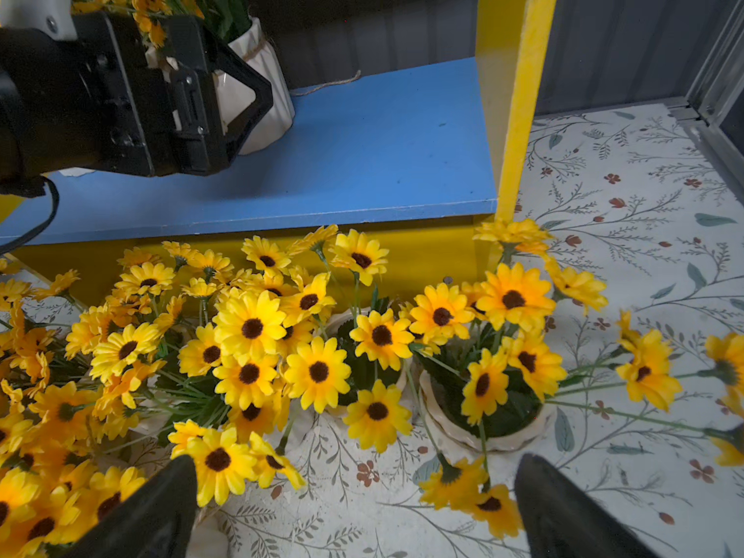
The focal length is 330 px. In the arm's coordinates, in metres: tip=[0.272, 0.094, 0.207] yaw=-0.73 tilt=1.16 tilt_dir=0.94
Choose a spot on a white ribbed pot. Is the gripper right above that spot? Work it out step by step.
White ribbed pot: pixel (254, 47)
Spot straight below the gripper: (418, 538)
Offset right in the picture ≈ -0.093 m
Offset up in the picture ≈ 0.308 m
Picture right, in the arm's axes = (cos(yaw), sin(yaw)) = (cos(-0.73), sin(-0.73)) = (0.745, -0.667)
Picture up, in the arm's axes = (-sin(yaw), cos(yaw)) = (0.667, 0.745)
Move = offset right * picture right + offset up * picture up = -0.093 * (0.745, -0.667) + 0.308 * (0.667, 0.745) = (0.136, 0.291) m
New position = tip + move = (0.272, 0.094) + (0.136, 0.291) = (0.408, 0.385) m
Length of the move = sqrt(0.136^2 + 0.291^2) = 0.321 m
Lined up (within 0.02 m)? 0.321 >= 0.02, so no
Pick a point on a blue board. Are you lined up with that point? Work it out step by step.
Blue board: pixel (381, 153)
Spot straight below the gripper: (418, 538)
Offset right in the picture ≈ 0.003 m
Offset up in the picture ≈ 0.238 m
Picture right, in the arm's axes = (cos(yaw), sin(yaw)) = (cos(-0.73), sin(-0.73)) = (0.745, -0.667)
Picture up, in the arm's axes = (-sin(yaw), cos(yaw)) = (0.667, 0.745)
Move = offset right * picture right + offset up * picture up = 0.003 * (0.745, -0.667) + 0.238 * (0.667, 0.745) = (0.161, 0.175) m
New position = tip + move = (0.272, 0.094) + (0.161, 0.175) = (0.433, 0.269) m
Length of the move = sqrt(0.161^2 + 0.175^2) = 0.238 m
Lined up (within 0.02 m)? 0.238 >= 0.02, so no
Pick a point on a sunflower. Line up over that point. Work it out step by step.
Sunflower: pixel (514, 300)
Spot straight below the gripper: (418, 538)
Offset right in the picture ≈ 0.071 m
Offset up in the picture ≈ 0.086 m
Picture right, in the arm's axes = (cos(yaw), sin(yaw)) = (cos(-0.73), sin(-0.73)) = (0.745, -0.667)
Picture up, in the arm's axes = (-sin(yaw), cos(yaw)) = (0.667, 0.745)
Move = offset right * picture right + offset up * picture up = 0.071 * (0.745, -0.667) + 0.086 * (0.667, 0.745) = (0.110, 0.017) m
New position = tip + move = (0.272, 0.094) + (0.110, 0.017) = (0.382, 0.111) m
Length of the move = sqrt(0.110^2 + 0.017^2) = 0.111 m
Already lined up (within 0.02 m)? 0.111 >= 0.02, so no
